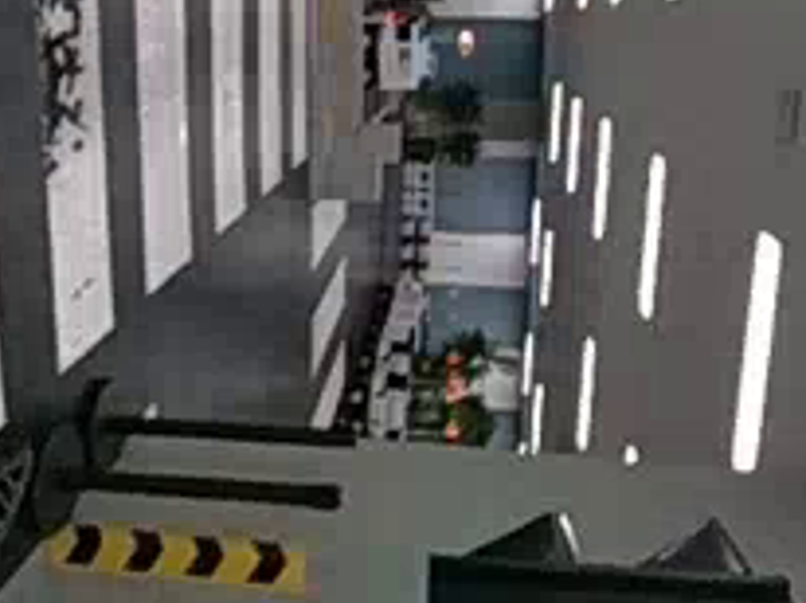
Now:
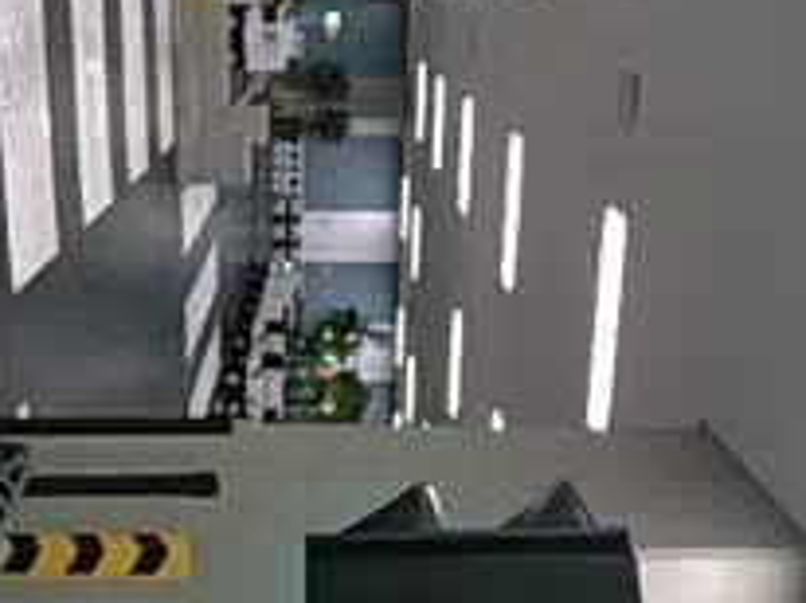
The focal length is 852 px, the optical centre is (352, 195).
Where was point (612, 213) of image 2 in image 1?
[765, 240]
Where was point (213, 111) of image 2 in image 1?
[346, 128]
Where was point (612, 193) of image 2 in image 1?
[765, 218]
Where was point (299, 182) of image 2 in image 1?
[428, 203]
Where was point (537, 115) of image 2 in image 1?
[682, 134]
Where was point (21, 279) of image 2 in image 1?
[155, 282]
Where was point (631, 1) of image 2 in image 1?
[791, 12]
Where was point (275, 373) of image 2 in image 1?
[399, 394]
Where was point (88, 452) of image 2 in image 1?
[212, 456]
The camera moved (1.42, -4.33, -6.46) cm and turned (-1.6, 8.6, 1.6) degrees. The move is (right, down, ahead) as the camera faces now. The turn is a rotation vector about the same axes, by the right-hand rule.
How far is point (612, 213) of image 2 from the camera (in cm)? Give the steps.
In image 1: (765, 240)
Lens distortion: small
With the camera's turn undone = (765, 240) rotated by (1.6, -8.6, -1.6) degrees = (617, 205)
Disparity in y = 205 − 213 = -8 px, too small to triangulate
Depth by eye ≈ 438.3 cm
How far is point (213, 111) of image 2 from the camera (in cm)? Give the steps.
In image 1: (346, 128)
Lens distortion: small
With the camera's turn undone = (346, 128) rotated by (1.6, -8.6, -1.6) degrees = (215, 105)
Disparity in y = 105 − 111 = -6 px, too small to triangulate
Depth by eye ≈ 740.2 cm
